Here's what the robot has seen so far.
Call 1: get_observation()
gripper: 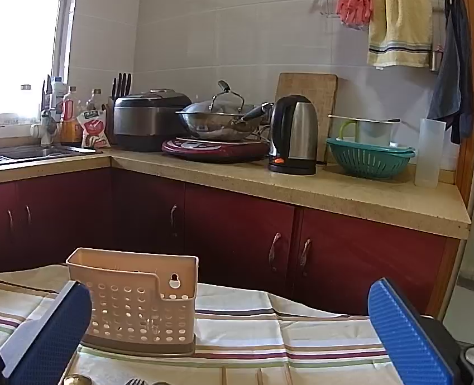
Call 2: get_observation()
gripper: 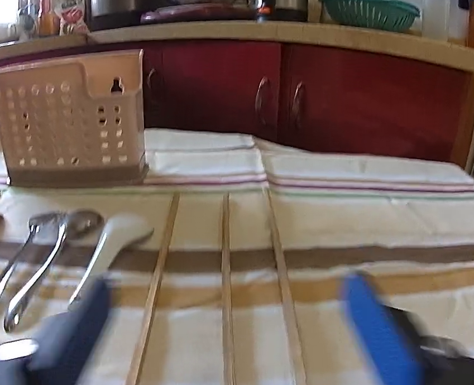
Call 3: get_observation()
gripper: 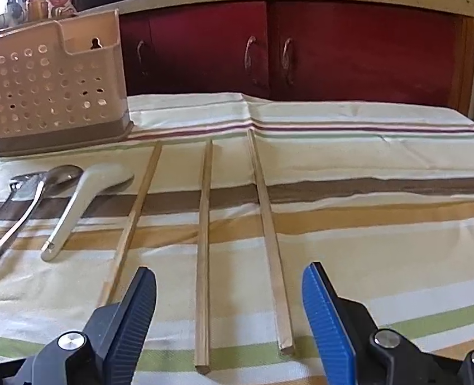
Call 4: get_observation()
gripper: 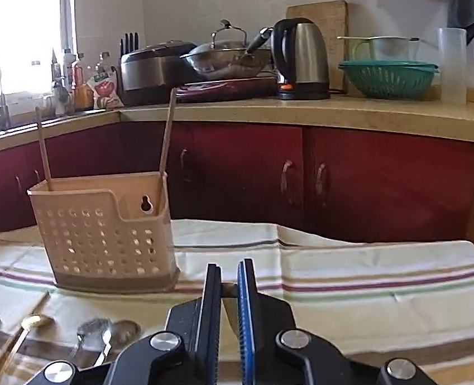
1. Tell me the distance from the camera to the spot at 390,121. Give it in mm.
583 millimeters
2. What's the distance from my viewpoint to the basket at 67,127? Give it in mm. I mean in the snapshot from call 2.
334 millimeters
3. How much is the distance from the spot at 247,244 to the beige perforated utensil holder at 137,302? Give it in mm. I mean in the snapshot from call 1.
493 millimeters
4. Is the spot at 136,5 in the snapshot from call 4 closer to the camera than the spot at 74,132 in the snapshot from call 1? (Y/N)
N
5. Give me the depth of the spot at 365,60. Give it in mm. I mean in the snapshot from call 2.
581 millimeters
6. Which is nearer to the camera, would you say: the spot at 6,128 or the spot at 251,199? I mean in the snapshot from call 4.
the spot at 251,199
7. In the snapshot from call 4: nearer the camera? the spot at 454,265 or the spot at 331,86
the spot at 454,265
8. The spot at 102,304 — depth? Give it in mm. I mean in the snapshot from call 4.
400 millimeters
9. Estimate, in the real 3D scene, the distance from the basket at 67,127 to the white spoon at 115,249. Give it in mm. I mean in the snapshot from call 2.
169 millimeters
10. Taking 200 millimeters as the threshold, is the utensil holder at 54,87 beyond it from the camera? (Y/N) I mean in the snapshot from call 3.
Y
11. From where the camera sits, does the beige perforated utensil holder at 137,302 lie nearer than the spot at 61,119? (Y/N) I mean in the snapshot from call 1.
Y
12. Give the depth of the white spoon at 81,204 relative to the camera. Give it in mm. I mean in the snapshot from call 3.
229 millimeters
